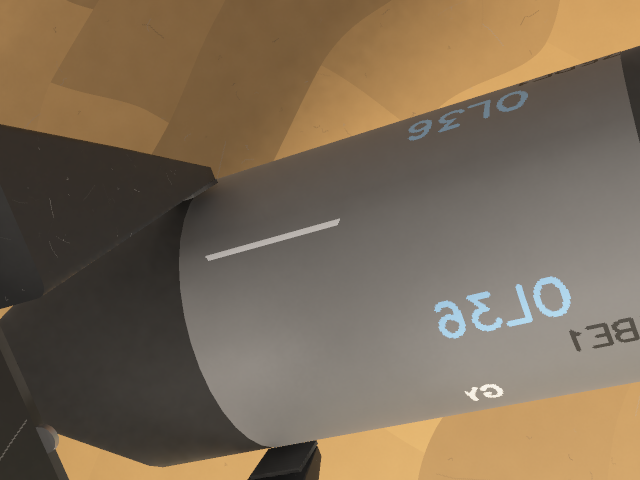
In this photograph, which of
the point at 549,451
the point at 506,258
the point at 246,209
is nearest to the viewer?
the point at 506,258

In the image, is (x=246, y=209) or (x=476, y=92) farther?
(x=476, y=92)

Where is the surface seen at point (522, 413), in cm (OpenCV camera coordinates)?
(7.4, 6.3, 33.5)

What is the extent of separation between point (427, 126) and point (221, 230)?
56mm

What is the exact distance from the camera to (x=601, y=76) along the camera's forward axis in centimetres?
19.7

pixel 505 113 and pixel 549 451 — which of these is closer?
pixel 505 113

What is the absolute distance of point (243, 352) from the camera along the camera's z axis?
0.712ft

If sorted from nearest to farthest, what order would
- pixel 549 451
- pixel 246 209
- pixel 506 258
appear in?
pixel 506 258
pixel 246 209
pixel 549 451

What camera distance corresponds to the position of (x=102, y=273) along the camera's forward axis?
0.774 ft

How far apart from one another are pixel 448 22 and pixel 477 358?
182 millimetres

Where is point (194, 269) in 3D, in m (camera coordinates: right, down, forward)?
(-0.030, 0.007, 0.223)

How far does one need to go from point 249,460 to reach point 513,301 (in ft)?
0.557

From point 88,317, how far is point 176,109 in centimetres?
13.1

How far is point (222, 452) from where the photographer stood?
0.245 m

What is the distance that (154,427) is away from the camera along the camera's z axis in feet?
0.772

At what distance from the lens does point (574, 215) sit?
7.31 inches

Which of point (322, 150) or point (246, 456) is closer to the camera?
point (322, 150)

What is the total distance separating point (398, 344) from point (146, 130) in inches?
6.87

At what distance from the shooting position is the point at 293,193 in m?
0.219

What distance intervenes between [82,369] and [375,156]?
0.303 ft

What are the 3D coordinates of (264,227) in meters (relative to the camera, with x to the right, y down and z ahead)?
(-0.013, -0.003, 0.218)

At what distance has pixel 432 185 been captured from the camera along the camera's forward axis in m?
0.201

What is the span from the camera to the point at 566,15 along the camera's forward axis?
0.347m
